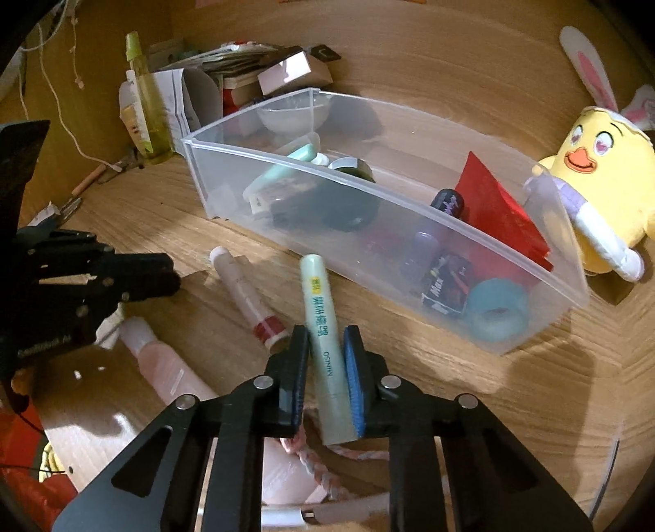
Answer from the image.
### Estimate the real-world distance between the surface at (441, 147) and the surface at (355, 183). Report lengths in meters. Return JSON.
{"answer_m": 0.157}

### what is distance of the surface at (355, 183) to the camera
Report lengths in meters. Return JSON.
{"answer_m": 0.102}

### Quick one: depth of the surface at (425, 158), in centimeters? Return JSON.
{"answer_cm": 21.6}

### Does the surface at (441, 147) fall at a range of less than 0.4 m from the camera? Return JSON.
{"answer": true}

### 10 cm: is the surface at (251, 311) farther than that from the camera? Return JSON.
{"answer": true}

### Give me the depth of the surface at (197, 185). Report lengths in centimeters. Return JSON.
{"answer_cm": 17.4}

